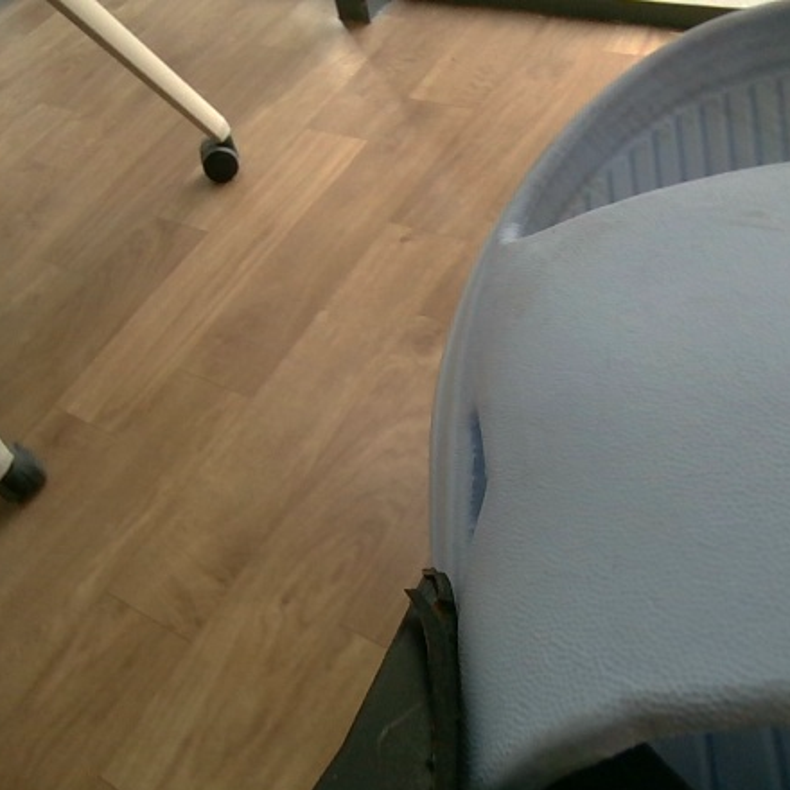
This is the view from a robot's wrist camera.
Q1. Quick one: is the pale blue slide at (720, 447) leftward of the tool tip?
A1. No

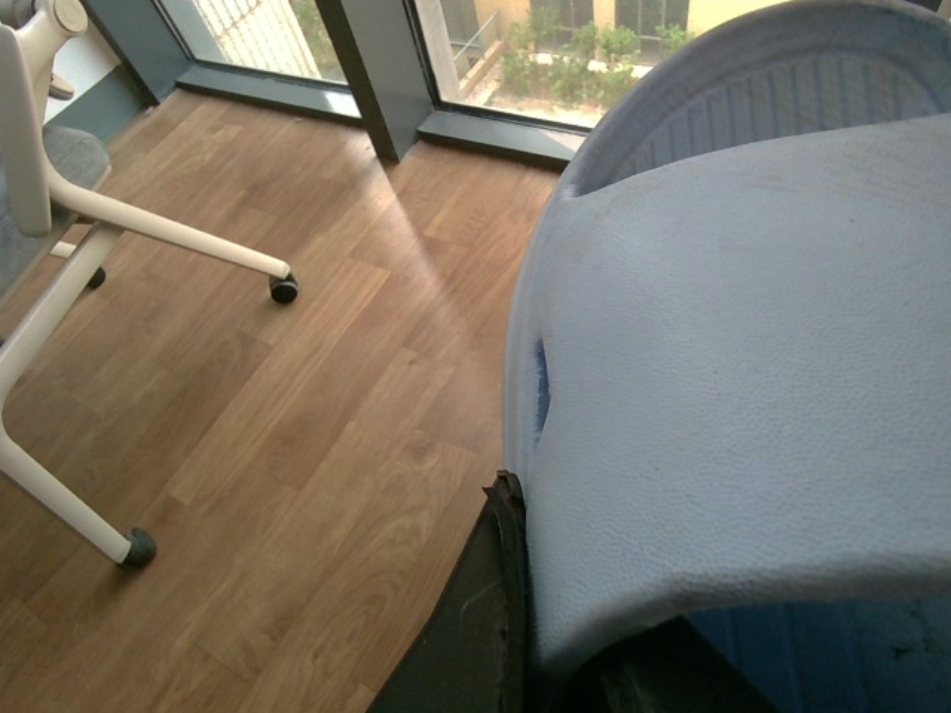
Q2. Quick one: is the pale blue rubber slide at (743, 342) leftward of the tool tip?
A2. No

